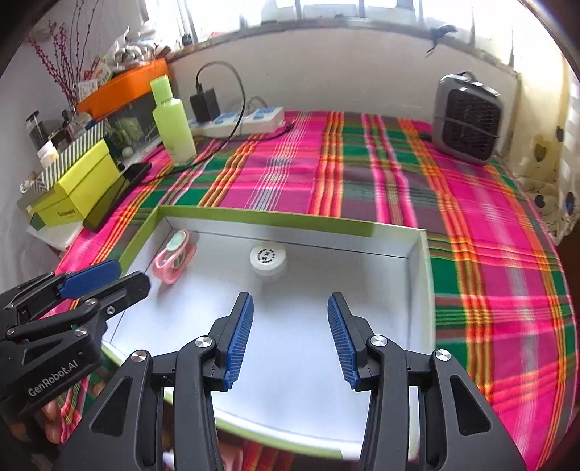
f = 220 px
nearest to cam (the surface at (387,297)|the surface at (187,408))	the surface at (187,408)
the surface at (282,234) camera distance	18.2 cm
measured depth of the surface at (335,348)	13.2 cm
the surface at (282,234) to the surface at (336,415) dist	14.1 cm
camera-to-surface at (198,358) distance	6.7 cm
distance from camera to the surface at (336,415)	10.4 cm
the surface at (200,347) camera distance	7.3 cm
